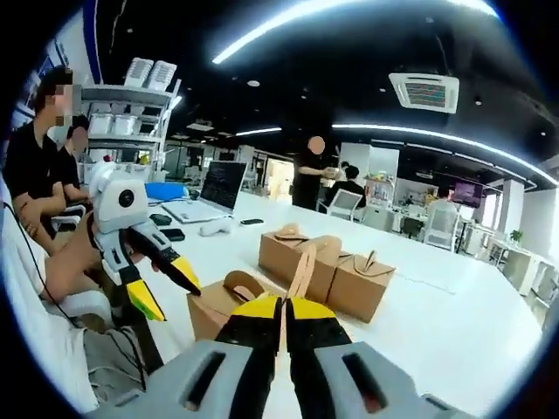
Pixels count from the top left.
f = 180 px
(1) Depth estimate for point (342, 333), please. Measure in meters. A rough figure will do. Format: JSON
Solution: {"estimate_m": 0.06}
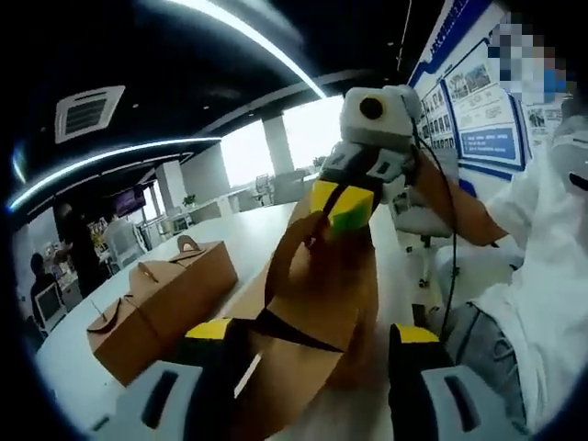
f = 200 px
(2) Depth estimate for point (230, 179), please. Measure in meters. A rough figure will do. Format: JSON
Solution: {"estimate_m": 4.94}
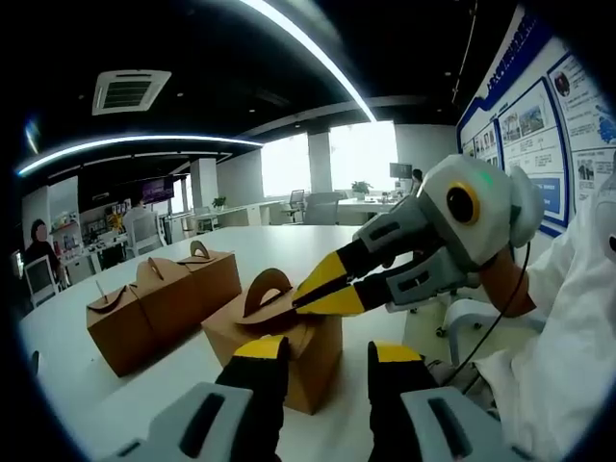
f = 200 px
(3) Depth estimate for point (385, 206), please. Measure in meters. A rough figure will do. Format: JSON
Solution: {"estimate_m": 2.13}
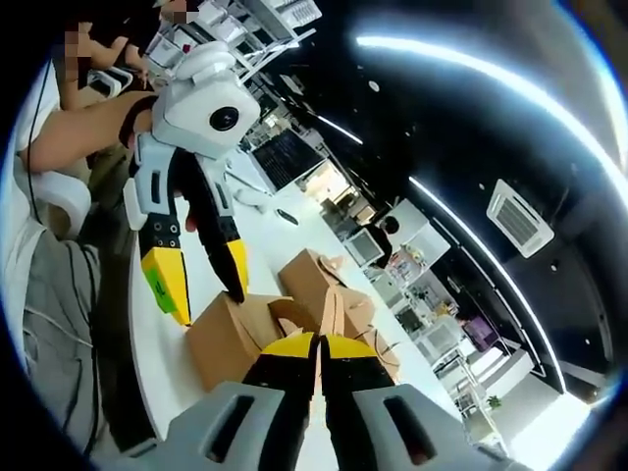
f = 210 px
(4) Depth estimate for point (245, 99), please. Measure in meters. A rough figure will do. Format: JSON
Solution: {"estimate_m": 0.12}
